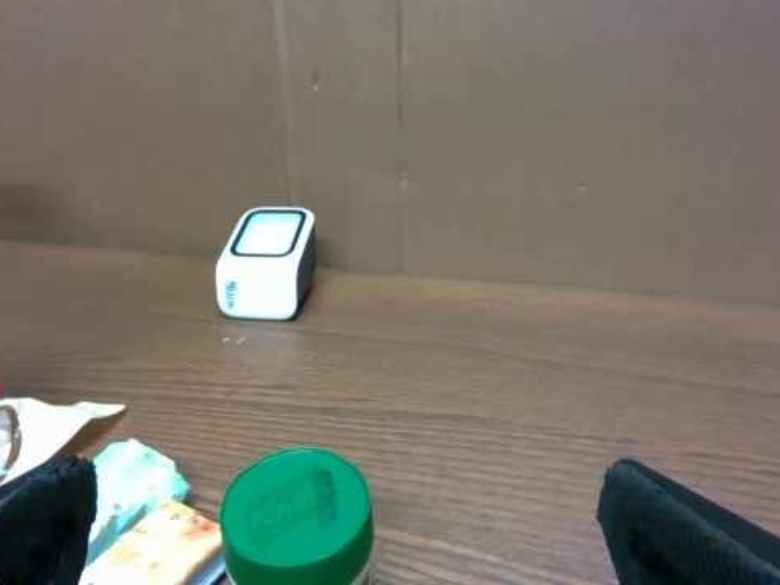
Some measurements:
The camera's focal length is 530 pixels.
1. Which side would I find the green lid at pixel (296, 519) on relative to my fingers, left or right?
left
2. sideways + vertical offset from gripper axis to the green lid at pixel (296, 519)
0.023 m left / 0.108 m down
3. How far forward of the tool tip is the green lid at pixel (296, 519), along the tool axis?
approx. 0.089 m
